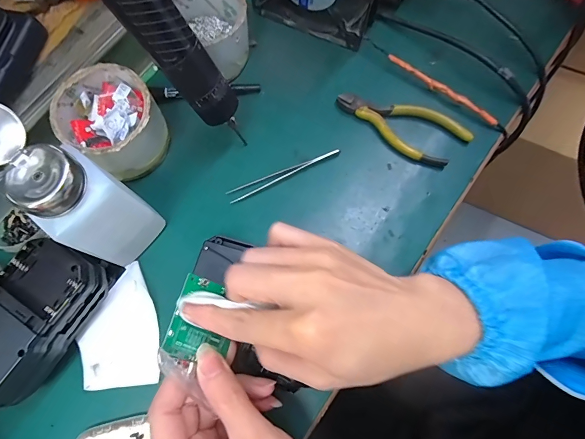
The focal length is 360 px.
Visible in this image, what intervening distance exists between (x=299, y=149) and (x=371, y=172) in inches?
2.68

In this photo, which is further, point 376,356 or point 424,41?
point 424,41

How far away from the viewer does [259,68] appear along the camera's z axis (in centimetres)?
36.1

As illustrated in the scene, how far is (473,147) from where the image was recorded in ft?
1.113

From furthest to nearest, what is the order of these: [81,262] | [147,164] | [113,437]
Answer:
1. [147,164]
2. [113,437]
3. [81,262]

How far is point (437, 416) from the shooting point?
39.3 centimetres

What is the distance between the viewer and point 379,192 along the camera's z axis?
1.070 ft

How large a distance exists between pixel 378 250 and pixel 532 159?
887 mm

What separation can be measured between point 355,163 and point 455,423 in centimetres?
28.4

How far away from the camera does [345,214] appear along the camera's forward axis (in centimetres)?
31.9

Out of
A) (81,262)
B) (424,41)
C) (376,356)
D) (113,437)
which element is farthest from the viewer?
(424,41)

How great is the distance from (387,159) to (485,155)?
8.4cm

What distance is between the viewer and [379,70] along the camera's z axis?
365 mm

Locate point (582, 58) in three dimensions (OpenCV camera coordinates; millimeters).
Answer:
(588, -328, 796)

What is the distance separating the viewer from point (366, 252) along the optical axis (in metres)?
0.309

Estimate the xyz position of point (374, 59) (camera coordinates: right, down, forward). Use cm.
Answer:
(7.9, -15.6, 36.2)

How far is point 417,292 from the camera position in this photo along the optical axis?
245mm

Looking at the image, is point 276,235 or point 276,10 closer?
point 276,235

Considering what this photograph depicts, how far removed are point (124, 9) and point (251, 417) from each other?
0.255 meters

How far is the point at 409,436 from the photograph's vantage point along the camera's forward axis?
0.393m

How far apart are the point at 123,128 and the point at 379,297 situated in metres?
0.234

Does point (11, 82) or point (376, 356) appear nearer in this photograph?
point (376, 356)

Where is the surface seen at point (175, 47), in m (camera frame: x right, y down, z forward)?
(-0.079, -0.115, 0.238)
